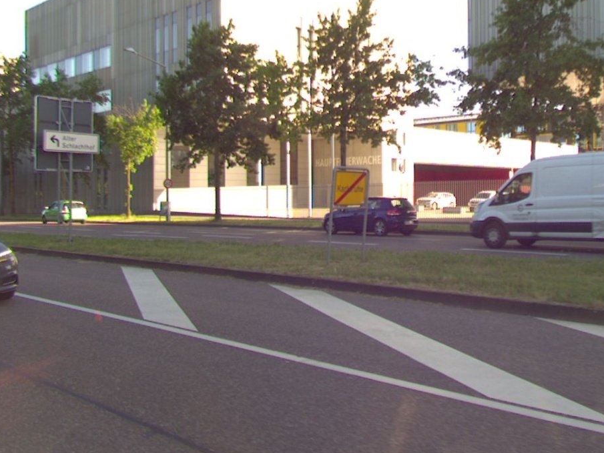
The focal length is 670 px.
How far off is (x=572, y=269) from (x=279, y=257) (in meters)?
5.60

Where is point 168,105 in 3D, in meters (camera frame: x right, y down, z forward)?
(-7.51, -6.73, 38.83)

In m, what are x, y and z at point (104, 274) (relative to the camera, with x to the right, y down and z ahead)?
(-3.69, 0.86, 13.24)

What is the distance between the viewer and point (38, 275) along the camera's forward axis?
13.3 meters

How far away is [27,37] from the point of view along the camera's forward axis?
75373mm

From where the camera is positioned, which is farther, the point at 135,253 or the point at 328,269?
the point at 135,253

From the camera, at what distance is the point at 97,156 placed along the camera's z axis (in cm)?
1997

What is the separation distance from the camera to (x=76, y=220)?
4298cm

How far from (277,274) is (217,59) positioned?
27523 millimetres

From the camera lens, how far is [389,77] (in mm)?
28754

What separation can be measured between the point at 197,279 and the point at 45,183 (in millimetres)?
65697

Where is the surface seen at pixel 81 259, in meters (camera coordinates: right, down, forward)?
(-4.80, 0.67, 15.50)

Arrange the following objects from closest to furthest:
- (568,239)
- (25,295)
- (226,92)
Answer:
1. (25,295)
2. (568,239)
3. (226,92)

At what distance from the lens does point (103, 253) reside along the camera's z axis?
15.4 meters

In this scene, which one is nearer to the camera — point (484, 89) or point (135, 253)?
point (135, 253)

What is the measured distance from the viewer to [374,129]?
32530 mm

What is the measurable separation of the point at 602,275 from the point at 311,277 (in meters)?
4.22

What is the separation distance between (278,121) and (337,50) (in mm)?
10728

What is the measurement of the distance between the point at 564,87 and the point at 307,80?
11673 millimetres

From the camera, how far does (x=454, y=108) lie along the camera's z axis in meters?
26.0

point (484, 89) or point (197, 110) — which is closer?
point (484, 89)

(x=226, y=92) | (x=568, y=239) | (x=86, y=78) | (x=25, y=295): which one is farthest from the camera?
(x=86, y=78)

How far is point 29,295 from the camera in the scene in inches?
418
